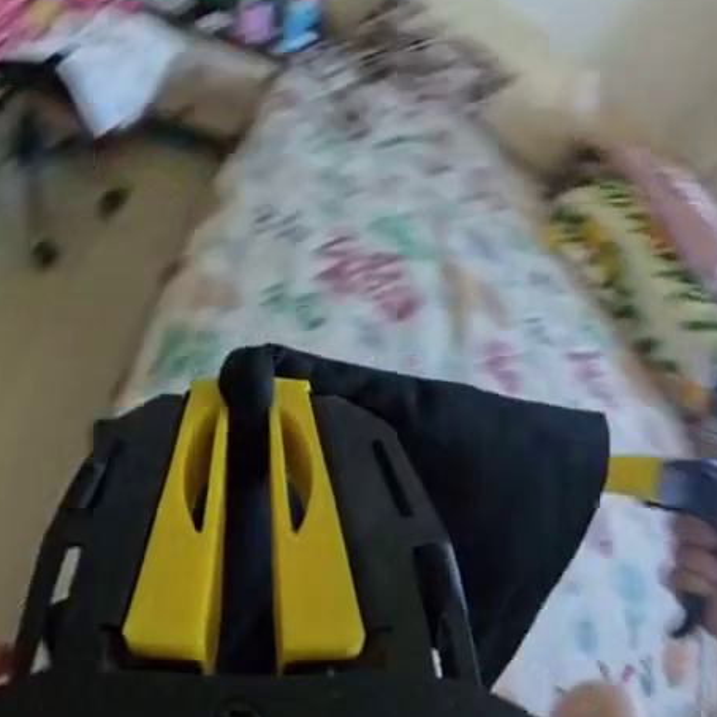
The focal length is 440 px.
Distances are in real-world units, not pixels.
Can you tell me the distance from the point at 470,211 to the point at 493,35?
0.95m

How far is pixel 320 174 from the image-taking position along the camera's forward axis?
3.144 feet

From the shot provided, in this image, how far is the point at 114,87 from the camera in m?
0.77

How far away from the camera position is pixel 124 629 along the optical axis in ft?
0.18

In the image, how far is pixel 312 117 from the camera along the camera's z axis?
113.5cm

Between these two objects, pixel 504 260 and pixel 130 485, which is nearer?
pixel 130 485

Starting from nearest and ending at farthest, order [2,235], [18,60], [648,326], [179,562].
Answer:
[179,562] < [18,60] < [2,235] < [648,326]

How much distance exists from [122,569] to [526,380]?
887mm

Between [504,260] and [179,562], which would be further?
[504,260]

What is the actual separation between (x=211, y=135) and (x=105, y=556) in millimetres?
1768

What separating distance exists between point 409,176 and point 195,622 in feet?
4.14

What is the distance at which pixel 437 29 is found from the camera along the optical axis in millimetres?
1408

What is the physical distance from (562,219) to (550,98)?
2.017 ft

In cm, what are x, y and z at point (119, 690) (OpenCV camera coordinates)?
(-2.8, 4.3, 4.2)

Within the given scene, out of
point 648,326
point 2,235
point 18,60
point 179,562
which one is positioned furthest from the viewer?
point 648,326

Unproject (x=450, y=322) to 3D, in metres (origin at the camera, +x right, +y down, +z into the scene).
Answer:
(0.174, -0.068, 0.843)

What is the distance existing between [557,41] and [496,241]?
1142 millimetres

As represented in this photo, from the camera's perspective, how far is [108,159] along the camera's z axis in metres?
1.37

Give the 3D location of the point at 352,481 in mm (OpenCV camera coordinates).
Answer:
(-1, 25, 89)

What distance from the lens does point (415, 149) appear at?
1.30 meters

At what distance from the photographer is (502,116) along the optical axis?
5.627ft

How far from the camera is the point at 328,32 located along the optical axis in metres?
1.47

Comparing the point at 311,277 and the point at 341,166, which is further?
the point at 341,166
